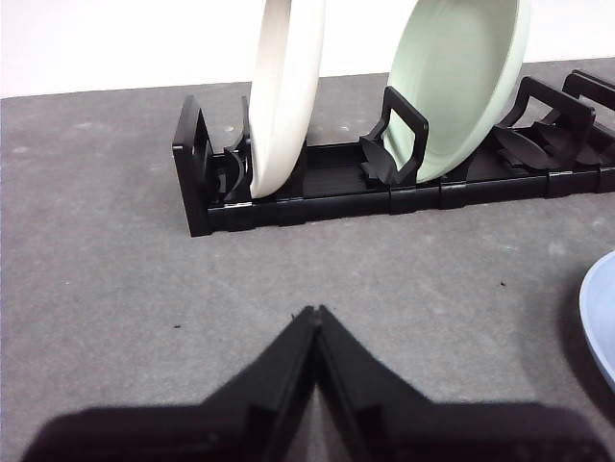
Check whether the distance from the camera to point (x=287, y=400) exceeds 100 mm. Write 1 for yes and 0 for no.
0
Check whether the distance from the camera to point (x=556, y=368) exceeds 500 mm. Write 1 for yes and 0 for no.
0
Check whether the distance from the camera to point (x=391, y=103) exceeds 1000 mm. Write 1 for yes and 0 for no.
0
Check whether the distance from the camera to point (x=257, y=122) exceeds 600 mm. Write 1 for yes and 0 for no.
0
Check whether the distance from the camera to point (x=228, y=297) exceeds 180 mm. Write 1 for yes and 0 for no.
1
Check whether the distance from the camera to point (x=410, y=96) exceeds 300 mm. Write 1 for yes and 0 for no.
1
